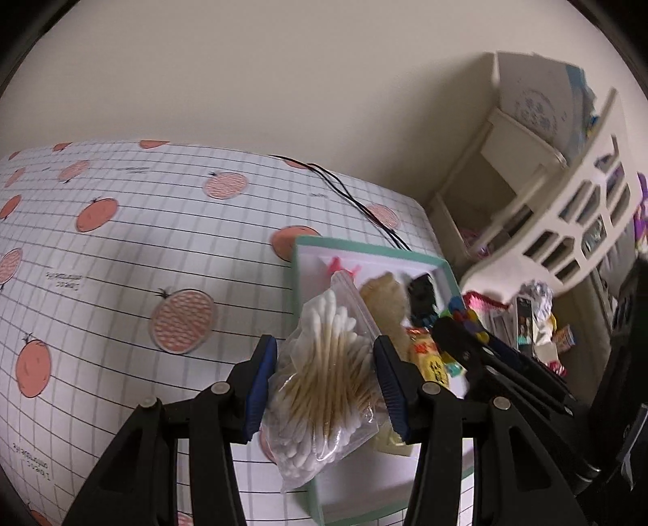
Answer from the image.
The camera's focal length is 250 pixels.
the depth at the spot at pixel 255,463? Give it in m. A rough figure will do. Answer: 0.16 meters.
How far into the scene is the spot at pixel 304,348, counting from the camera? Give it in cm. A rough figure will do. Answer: 11 centimeters.
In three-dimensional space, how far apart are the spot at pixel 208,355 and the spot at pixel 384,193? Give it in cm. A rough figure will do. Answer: 42 centimeters.
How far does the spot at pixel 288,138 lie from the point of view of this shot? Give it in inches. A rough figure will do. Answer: 18 inches.
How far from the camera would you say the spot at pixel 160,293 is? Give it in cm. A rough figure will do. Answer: 21 centimeters.
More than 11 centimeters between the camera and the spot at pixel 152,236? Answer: Yep.
